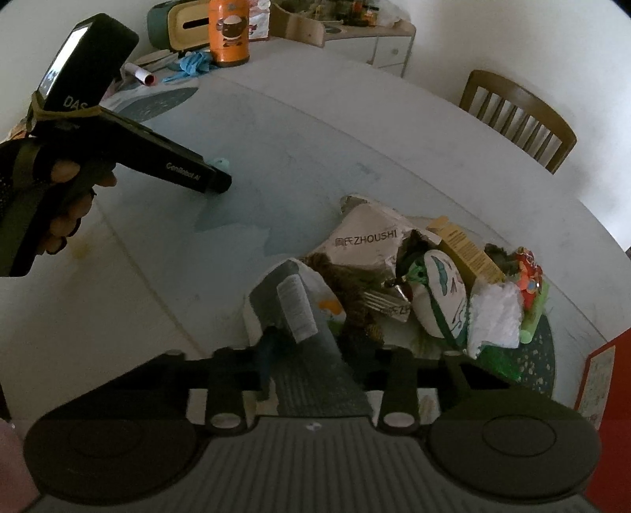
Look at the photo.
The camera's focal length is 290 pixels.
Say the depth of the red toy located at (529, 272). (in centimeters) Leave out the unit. 20.5
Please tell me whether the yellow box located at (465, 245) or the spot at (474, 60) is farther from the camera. spot at (474, 60)
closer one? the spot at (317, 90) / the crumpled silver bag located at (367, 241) crumpled silver bag located at (367, 241)
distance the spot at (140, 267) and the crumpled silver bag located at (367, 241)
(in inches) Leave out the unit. 7.2
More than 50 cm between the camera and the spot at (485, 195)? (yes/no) No.
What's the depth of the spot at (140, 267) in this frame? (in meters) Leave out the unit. 0.216
